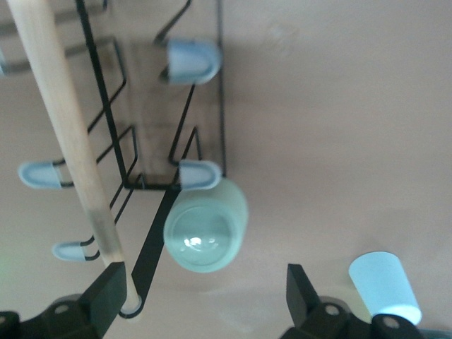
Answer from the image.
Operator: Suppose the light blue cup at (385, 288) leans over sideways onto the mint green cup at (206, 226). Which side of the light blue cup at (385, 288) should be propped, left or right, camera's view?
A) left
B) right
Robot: A)
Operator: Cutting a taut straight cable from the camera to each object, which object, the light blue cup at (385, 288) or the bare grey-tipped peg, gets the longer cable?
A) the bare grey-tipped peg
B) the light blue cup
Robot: B)
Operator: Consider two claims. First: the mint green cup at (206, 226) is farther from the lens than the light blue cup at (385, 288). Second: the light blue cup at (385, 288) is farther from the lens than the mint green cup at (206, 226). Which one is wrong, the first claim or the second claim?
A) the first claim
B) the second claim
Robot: A)
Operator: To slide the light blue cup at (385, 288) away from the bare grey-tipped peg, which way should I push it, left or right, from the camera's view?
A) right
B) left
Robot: A)
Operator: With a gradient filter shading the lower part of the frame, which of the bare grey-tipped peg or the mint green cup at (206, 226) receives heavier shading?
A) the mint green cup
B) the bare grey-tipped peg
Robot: A)
